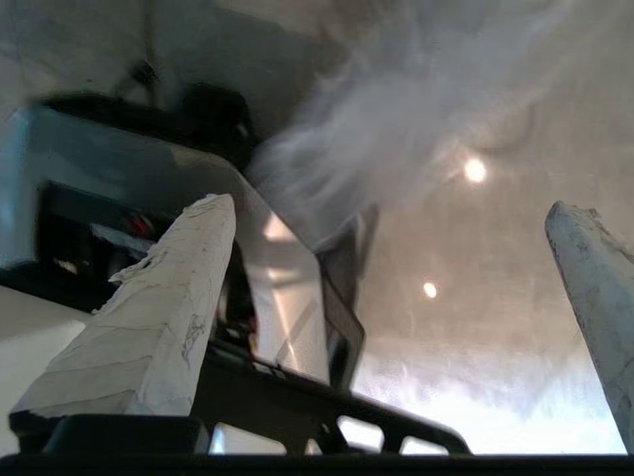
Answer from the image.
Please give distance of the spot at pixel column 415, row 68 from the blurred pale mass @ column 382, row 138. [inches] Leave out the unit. 4.4
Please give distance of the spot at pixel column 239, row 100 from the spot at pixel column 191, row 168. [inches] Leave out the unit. 8.4
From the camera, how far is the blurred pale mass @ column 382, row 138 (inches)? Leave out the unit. 25.3
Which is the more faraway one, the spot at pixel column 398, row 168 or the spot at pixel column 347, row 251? spot at pixel column 347, row 251
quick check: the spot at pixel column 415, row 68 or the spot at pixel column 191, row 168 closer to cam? spot at pixel column 191, row 168
